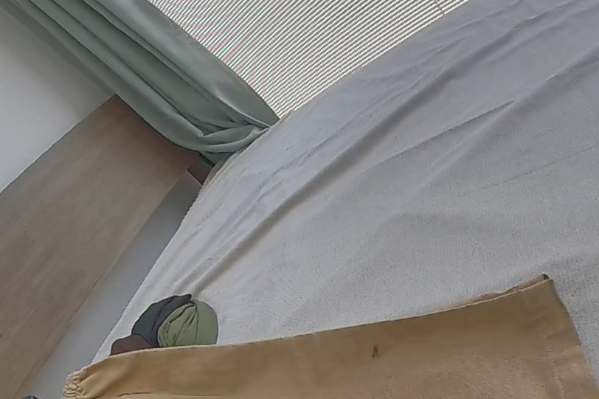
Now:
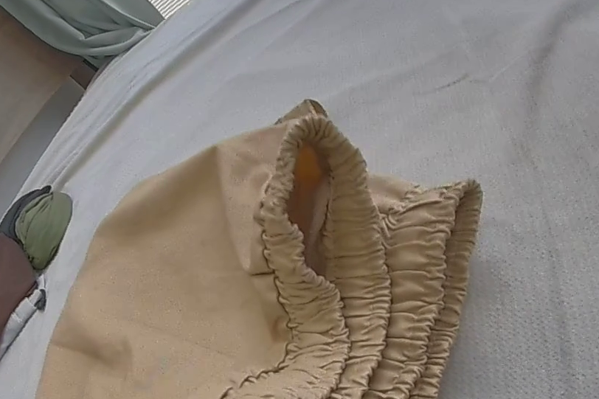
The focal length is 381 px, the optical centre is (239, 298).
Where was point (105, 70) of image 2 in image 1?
[223, 166]
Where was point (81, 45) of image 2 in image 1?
[200, 141]
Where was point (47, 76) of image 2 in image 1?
[166, 169]
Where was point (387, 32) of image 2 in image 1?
[573, 193]
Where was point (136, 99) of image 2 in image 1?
[277, 213]
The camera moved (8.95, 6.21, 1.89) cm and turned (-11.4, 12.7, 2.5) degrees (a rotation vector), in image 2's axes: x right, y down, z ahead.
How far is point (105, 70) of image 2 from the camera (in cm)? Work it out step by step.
Same point in image 1: (223, 166)
Lens distortion: too large to triangulate
Depth by eye ≈ 110.7 cm
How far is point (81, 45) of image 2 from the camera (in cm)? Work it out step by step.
Same point in image 1: (200, 141)
Lens distortion: too large to triangulate
Depth by eye ≈ 107.5 cm
